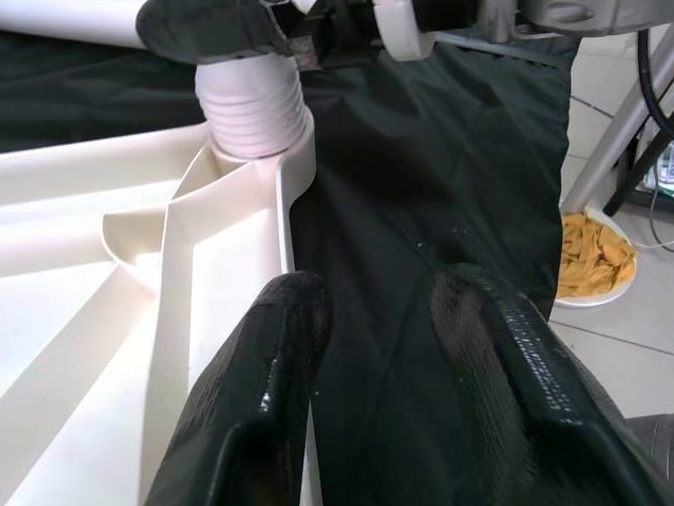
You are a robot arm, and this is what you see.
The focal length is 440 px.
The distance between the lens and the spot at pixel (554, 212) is 255 millimeters.
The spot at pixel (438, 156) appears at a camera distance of 281 millimeters.
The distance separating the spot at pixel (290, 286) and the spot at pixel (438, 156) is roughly 219 millimeters.
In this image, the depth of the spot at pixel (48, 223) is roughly 214 millimeters.
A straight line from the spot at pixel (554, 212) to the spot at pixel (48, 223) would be 275 millimeters long.
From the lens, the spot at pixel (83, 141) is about 291 millimeters away.
